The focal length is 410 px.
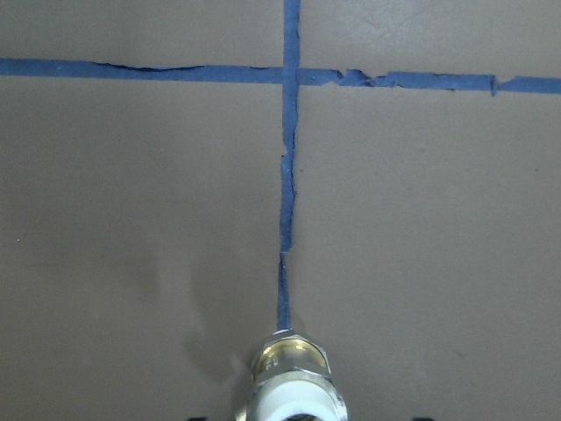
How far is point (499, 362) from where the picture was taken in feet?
0.816

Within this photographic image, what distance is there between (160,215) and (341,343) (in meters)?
0.131

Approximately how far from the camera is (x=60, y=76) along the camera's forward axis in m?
0.237

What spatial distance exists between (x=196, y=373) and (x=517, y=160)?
0.763 ft

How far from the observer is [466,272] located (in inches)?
9.78

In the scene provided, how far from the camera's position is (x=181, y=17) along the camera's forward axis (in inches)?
9.47

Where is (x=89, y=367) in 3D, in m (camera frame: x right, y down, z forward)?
(-0.111, 0.089, 0.236)

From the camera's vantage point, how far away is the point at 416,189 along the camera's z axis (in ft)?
0.811

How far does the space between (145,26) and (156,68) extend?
26 millimetres

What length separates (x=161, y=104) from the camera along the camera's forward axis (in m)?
0.240

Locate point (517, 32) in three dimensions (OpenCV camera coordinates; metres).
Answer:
(0.146, -0.111, 0.251)

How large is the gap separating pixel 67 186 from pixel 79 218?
0.065 ft

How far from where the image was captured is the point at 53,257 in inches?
9.27

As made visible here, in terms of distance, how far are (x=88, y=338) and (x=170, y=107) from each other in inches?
5.62

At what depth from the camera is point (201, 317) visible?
9.43 inches

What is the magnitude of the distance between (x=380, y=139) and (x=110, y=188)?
162mm

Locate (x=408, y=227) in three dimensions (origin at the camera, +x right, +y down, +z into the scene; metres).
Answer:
(0.077, 0.009, 0.247)

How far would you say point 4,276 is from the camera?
0.234 meters
